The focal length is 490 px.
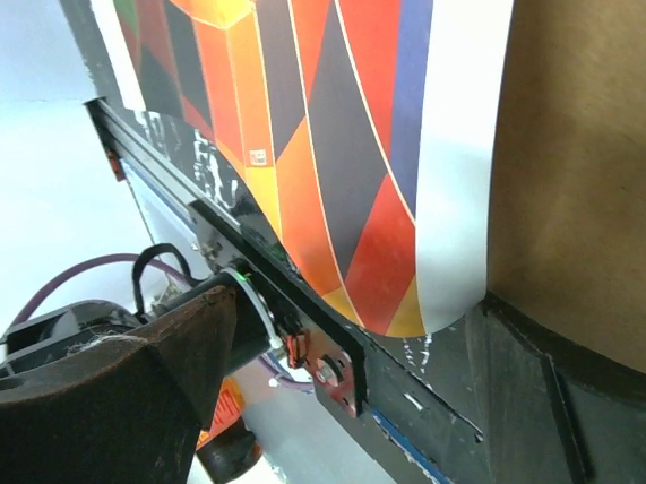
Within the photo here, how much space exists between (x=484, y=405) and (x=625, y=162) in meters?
0.067

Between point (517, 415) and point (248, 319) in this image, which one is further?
point (248, 319)

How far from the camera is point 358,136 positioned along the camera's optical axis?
151mm

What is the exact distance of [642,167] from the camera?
0.299ft

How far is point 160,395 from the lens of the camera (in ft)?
0.326

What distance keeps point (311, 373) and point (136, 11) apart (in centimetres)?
24.0

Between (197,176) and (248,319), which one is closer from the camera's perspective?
(248,319)

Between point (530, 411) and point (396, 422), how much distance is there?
19.9cm

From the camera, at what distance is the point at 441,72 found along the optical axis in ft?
0.372

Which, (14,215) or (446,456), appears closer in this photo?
(446,456)

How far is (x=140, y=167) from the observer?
0.496 metres

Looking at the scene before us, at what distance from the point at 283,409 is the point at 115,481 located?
428 mm

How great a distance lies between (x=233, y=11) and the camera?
0.619ft

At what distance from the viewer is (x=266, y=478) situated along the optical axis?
83.4cm

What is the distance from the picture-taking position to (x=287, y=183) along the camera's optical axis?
205 mm

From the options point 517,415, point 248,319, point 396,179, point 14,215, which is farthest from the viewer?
point 14,215

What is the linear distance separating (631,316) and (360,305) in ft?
0.319

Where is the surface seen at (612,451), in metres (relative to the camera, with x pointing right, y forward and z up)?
(0.036, 0.057, -0.026)

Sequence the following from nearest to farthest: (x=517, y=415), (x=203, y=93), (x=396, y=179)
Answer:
(x=517, y=415) < (x=396, y=179) < (x=203, y=93)

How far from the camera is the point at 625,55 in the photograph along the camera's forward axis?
8.5 centimetres

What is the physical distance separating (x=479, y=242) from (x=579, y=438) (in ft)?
0.207

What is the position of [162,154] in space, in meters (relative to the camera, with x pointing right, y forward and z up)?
(-0.126, 0.402, 0.069)

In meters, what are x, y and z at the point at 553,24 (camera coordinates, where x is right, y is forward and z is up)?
(0.046, 0.093, 0.044)
